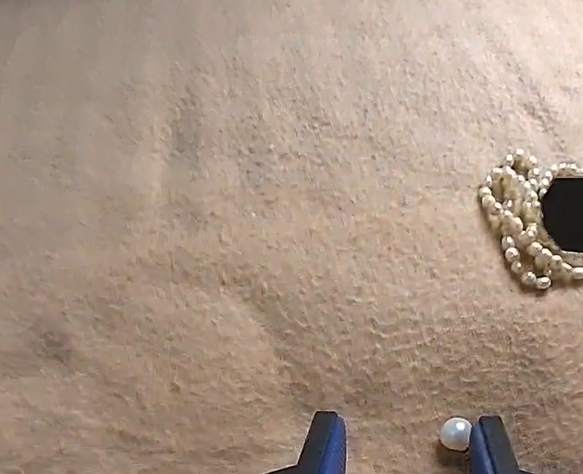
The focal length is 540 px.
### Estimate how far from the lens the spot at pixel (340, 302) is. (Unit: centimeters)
14.4 cm

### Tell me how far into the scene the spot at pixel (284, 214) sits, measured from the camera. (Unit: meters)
0.159 m

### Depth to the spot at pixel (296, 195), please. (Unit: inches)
6.4 in

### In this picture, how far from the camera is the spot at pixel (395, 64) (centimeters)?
19.5 cm

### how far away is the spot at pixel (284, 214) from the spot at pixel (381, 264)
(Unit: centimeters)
3.2 cm

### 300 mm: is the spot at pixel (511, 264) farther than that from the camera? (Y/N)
N

